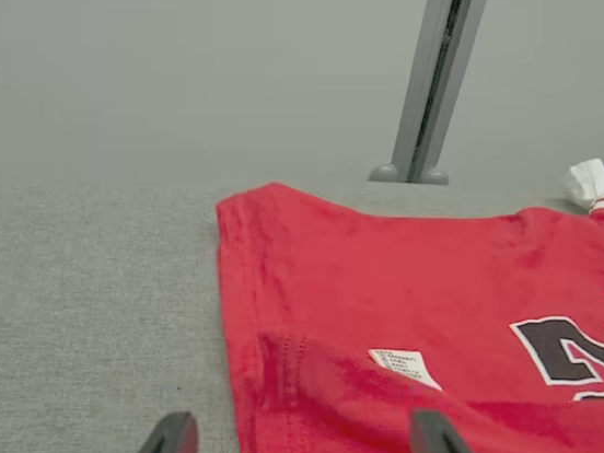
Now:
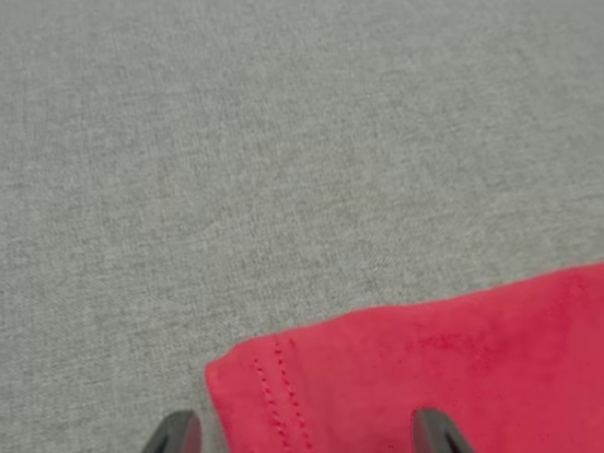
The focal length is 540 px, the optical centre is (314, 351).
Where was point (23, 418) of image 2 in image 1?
[90, 352]
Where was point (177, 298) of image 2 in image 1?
[189, 314]
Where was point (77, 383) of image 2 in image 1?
[123, 341]
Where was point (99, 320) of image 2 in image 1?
[143, 317]
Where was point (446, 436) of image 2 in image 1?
on the gripper
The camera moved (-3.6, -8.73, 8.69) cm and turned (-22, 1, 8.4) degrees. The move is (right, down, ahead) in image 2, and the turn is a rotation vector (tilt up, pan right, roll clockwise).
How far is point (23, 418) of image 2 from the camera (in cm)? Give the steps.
Match in image 1: (90, 352)
Lens distortion: small
Without the rotation = (90, 352) rotated by (22, -1, -8.4) degrees = (51, 172)
Shift in y = 172 - 418 = -246 px
Pixels from centre = 172 - 351 = -179 px
Depth = (focal length * move down - pixels from centre * move ahead) / shift = (540 * (-8.73) - (-179) * 8.69) / (-246) = (-4714.2 - (-1555.51)) / (-246) = -3158.69 / (-246) = 12.8 cm
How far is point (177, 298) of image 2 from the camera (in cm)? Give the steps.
Match in image 1: (189, 314)
Lens distortion: small
Without the rotation = (189, 314) rotated by (22, -1, -8.4) degrees = (145, 111)
Shift in y = 111 - 298 = -187 px
Pixels from centre = 111 - 351 = -240 px
Depth = (focal length * move down - pixels from centre * move ahead) / shift = (540 * (-8.73) - (-240) * 8.69) / (-187) = (-4714.2 - (-2085.6)) / (-187) = -2628.6 / (-187) = 14.1 cm
